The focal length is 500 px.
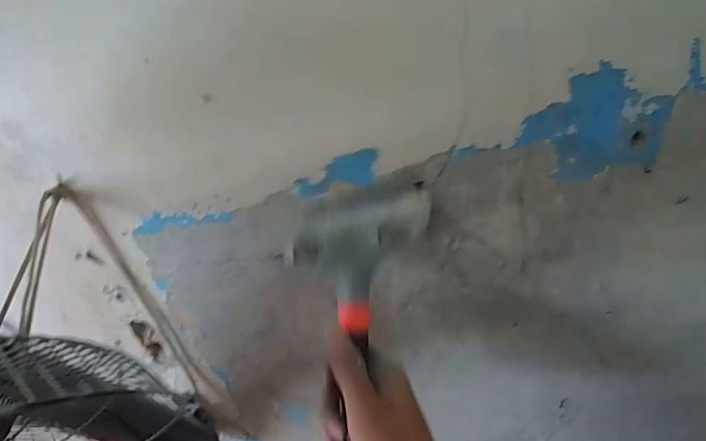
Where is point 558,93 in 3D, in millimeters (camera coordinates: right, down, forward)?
(126, -83, 285)

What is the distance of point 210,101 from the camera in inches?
12.27

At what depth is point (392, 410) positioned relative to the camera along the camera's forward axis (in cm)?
31.0

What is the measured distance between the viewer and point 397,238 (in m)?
0.334

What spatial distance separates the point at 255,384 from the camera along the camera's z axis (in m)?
0.483

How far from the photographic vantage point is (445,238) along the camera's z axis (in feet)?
1.167

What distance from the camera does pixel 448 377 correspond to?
1.458 feet

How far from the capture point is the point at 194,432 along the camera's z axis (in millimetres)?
510

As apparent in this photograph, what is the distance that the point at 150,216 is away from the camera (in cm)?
37.6

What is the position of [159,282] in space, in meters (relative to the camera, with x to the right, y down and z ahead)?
(-0.169, 0.051, 0.415)

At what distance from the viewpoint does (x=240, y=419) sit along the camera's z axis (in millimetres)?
527

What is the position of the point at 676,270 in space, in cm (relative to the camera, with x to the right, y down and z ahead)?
(25.9, 2.2, 34.1)
